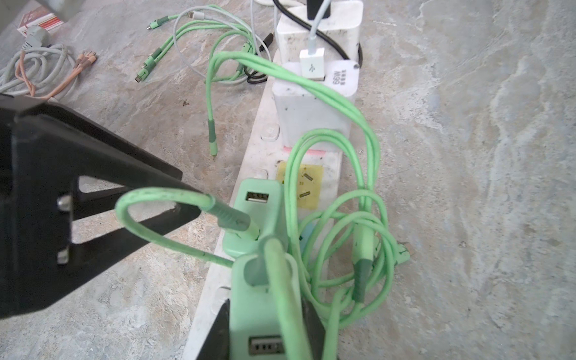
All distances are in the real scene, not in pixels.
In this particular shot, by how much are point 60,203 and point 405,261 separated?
7.67 inches

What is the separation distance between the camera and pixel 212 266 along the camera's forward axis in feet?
0.49

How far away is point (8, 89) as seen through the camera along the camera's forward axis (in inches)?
12.17

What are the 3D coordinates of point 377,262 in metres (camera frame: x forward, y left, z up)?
(0.135, -0.051, -0.046)

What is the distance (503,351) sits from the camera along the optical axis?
0.14 meters

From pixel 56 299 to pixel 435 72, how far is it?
0.31m

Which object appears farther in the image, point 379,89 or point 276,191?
point 379,89

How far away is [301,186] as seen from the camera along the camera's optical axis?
16.7 cm

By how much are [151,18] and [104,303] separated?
0.41 metres

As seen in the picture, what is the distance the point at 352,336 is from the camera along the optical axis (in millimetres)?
149

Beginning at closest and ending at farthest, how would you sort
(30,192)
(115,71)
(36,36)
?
(30,192), (115,71), (36,36)

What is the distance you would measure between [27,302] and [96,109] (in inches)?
12.15

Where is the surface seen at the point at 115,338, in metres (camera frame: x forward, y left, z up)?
(0.165, 0.140, -0.120)

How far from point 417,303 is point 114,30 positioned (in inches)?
21.74

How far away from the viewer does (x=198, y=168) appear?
22.4 cm

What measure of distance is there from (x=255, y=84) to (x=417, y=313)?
25.0cm

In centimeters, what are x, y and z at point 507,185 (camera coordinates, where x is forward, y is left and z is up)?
(18.0, -16.0, -0.4)

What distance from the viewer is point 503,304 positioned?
0.15 metres

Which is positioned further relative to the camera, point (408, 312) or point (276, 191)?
point (408, 312)

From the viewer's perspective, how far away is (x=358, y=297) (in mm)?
115

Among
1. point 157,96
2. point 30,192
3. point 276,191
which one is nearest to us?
point 30,192

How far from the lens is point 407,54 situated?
0.818 ft
